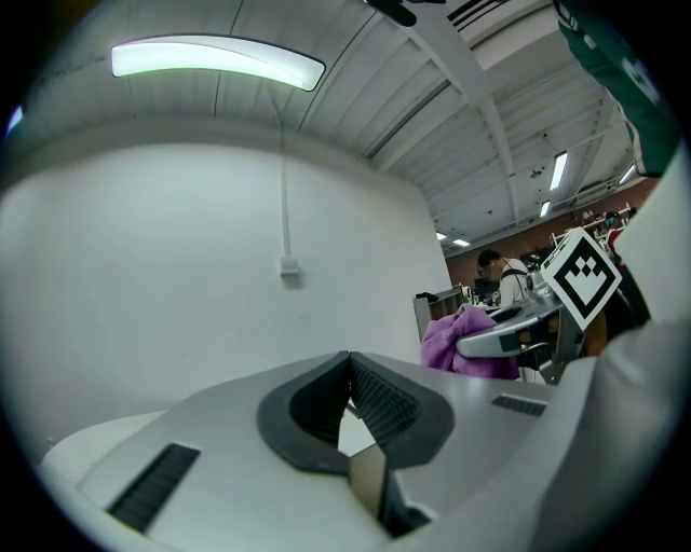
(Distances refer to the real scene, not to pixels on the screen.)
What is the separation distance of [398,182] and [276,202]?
1509 mm

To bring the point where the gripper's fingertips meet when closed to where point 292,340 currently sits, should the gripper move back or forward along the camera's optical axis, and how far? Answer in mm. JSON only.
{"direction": "forward", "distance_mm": 597}

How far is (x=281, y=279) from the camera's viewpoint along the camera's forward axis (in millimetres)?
749

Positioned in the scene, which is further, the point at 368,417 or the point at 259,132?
the point at 259,132

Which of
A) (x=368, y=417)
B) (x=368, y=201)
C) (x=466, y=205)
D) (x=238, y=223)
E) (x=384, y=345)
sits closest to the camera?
(x=368, y=417)

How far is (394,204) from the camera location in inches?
59.17

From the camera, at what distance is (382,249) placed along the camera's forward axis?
1207mm

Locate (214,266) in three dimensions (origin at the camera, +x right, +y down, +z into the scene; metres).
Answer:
(-0.574, -0.033, 0.594)

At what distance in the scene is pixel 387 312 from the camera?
107.5 centimetres

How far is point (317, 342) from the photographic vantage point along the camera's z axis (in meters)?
0.77

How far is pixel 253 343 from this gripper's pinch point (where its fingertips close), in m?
0.69

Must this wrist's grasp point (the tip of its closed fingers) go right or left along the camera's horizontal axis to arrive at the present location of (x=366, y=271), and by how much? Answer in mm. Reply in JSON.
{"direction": "right", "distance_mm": 124}

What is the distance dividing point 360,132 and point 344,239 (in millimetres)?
1093

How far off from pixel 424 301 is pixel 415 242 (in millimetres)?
637

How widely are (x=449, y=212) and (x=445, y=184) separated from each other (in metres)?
1.11

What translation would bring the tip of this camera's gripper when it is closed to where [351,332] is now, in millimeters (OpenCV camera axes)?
(20, 276, 777)

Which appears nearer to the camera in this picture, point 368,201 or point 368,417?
point 368,417

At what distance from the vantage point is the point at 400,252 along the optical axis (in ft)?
4.36

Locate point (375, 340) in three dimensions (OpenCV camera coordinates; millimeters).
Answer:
(179, 411, 965)

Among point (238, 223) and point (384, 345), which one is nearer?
point (238, 223)

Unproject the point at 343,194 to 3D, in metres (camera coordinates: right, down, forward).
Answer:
(-0.019, -0.594, 1.134)

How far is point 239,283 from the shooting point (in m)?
0.64

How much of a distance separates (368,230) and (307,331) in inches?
32.21

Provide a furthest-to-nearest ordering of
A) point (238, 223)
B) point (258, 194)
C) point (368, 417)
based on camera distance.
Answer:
point (258, 194) → point (238, 223) → point (368, 417)

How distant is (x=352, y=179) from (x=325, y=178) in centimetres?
28.0

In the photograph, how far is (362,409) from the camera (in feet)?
0.29

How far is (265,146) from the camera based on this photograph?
33.89 inches
